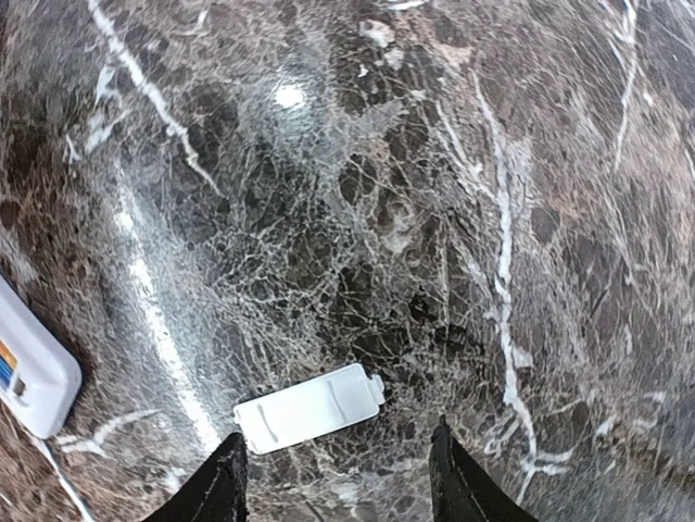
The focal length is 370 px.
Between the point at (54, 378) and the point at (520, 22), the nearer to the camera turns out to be the point at (54, 378).
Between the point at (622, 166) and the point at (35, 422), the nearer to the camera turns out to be the point at (35, 422).
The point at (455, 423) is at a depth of 14.4 cm.
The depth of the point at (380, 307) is 14.3 cm.
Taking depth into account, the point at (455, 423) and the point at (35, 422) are 19.0 cm apart.
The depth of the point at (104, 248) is 13.9 cm.
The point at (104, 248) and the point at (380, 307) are 12.0 cm apart.
